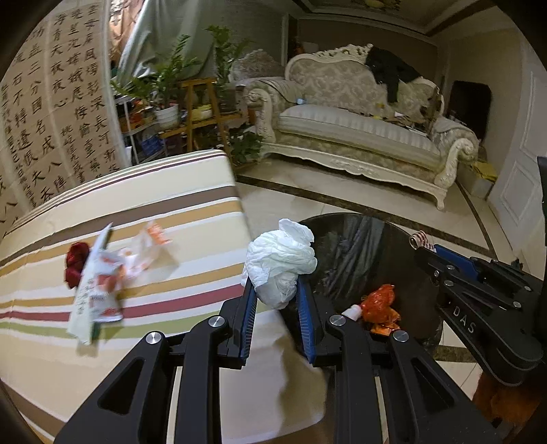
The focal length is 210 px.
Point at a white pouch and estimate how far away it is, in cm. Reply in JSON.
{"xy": [280, 255], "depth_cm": 10.8}
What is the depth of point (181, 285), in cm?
16.9
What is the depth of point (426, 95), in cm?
124.9
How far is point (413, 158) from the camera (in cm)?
116.6
